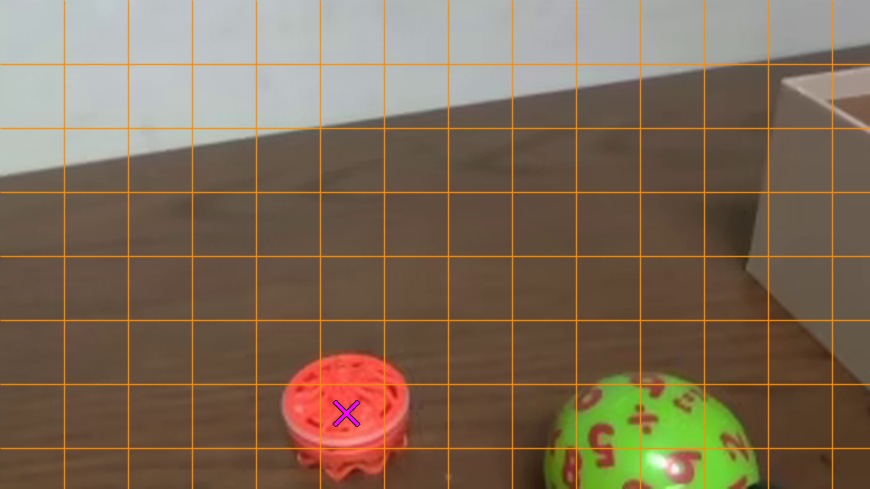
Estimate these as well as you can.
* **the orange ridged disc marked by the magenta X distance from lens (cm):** 31.6
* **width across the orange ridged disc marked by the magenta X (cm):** 4.9
